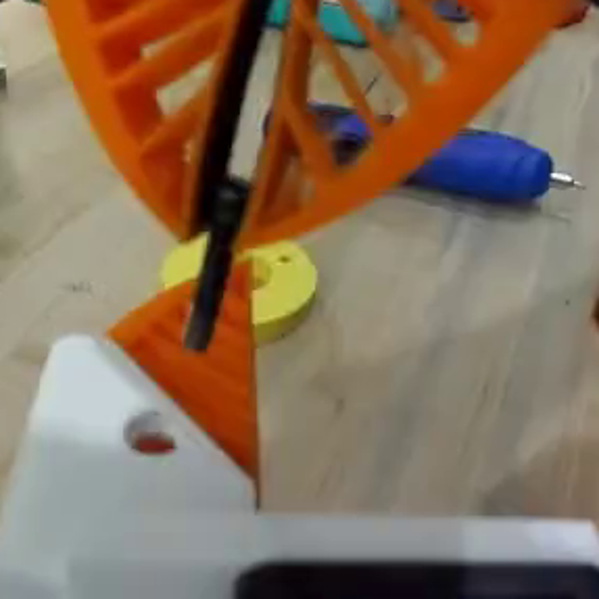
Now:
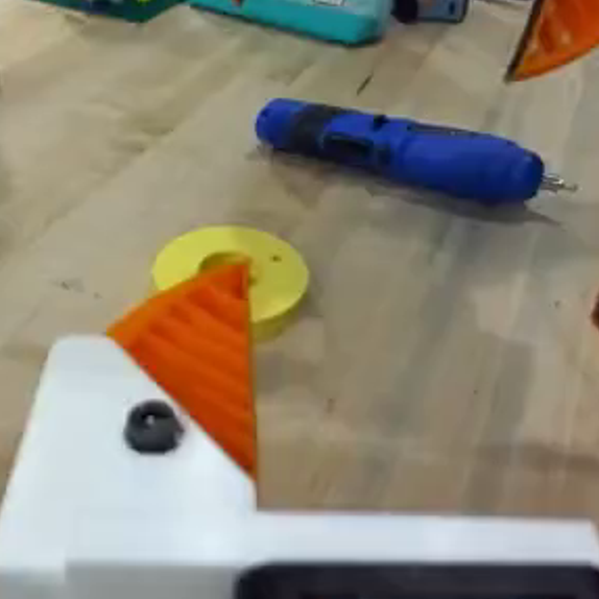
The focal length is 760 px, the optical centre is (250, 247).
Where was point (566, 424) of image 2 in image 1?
[577, 422]
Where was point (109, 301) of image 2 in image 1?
[117, 304]
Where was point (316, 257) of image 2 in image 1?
[324, 258]
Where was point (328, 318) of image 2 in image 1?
[337, 318]
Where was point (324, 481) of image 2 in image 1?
[334, 480]
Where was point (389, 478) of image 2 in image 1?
[398, 478]
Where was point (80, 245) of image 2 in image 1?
[89, 247]
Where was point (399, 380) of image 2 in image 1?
[408, 380]
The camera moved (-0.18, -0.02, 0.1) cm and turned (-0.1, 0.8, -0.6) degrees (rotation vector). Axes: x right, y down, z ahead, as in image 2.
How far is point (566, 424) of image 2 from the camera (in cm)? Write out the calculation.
Same point in image 1: (577, 422)
Lens distortion: small
Without the rotation = (577, 422) rotated by (0.1, -0.8, 0.6) degrees = (563, 423)
Parallax in x = 563 - 566 = -3 px, too small to triangulate
Depth by eye ~ 37.3 cm
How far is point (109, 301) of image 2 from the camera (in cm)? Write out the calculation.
Same point in image 1: (117, 304)
Lens distortion: small
Without the rotation = (117, 304) rotated by (0.1, -0.8, 0.6) degrees = (105, 301)
Parallax in x = 105 - 109 = -4 px, too small to triangulate
Depth by eye ~ 42.9 cm
